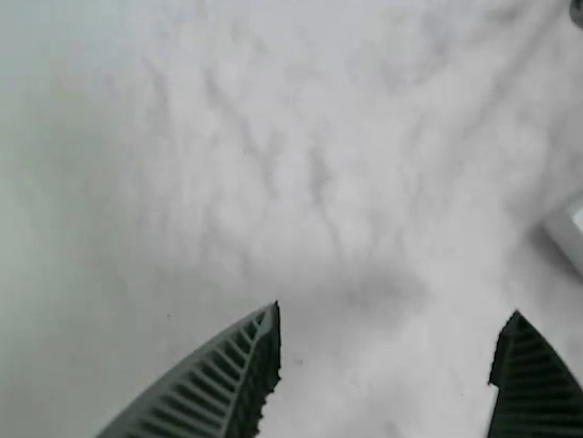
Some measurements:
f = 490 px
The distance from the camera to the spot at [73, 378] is 0.163 meters.
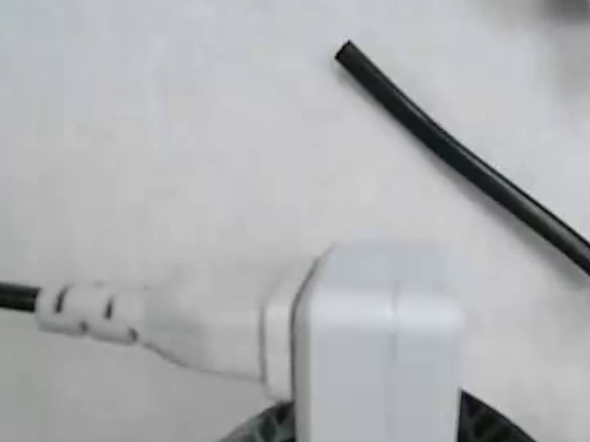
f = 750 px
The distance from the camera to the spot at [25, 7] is 0.156 meters.
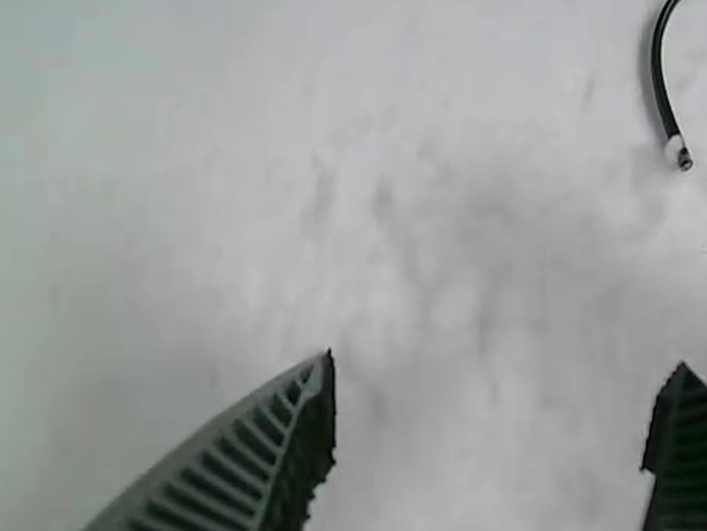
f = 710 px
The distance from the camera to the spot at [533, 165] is 0.196 meters.
